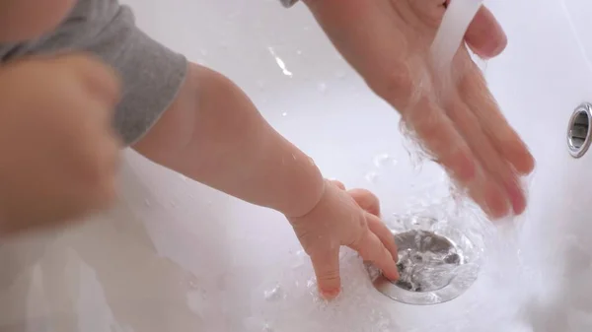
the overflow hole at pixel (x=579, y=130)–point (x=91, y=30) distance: 267 mm.
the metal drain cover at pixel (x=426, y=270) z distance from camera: 626 mm.
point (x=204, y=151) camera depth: 517 mm.
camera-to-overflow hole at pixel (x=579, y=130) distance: 567 mm.
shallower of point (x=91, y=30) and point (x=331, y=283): Point (x=91, y=30).
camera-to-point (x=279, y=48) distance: 738 mm.
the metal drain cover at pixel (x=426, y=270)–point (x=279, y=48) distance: 206 mm.
